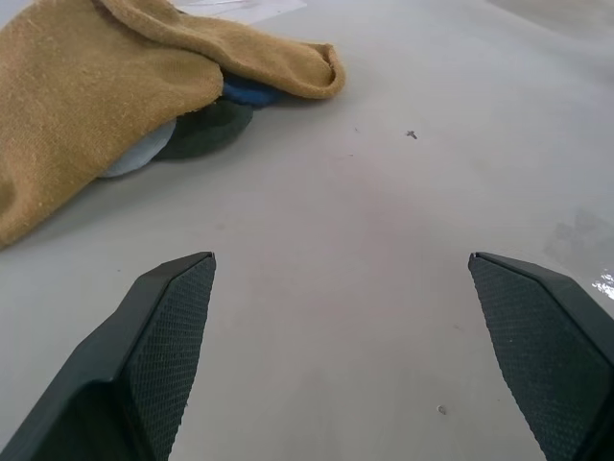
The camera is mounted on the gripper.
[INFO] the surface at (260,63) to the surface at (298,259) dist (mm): 134
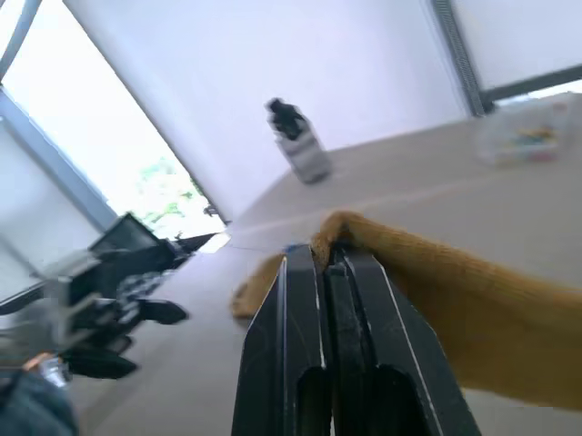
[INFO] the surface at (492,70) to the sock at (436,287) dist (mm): 819
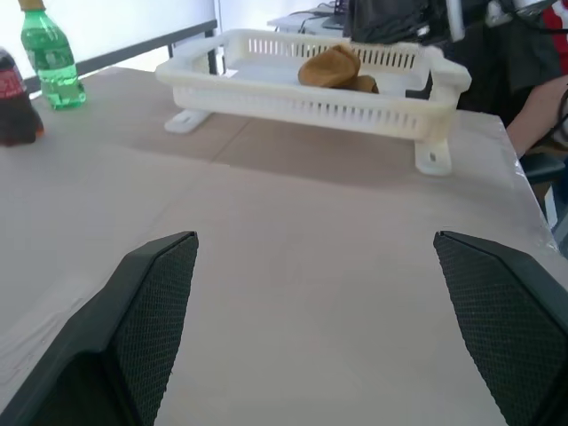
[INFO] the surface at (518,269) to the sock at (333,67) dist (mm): 429
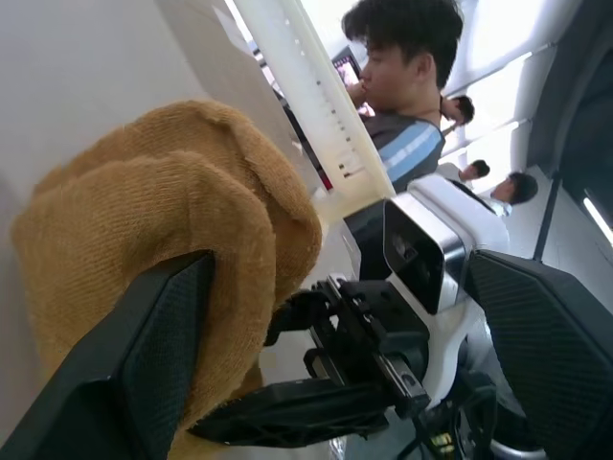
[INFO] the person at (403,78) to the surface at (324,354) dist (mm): 841
